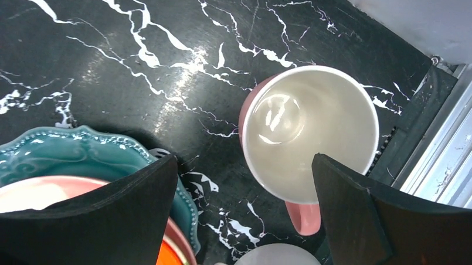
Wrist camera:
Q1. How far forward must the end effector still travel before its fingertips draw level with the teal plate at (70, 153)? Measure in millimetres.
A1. Something like 41 mm.

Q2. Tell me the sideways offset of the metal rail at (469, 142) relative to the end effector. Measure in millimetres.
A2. Something like 243 mm right.

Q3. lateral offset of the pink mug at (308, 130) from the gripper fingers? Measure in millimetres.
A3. Should be 56 mm right.

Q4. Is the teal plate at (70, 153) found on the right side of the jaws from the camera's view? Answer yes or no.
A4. no

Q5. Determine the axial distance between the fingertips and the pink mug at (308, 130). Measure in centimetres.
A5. About 6.3 cm.

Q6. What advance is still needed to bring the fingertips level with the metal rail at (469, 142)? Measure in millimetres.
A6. Estimated 79 mm.

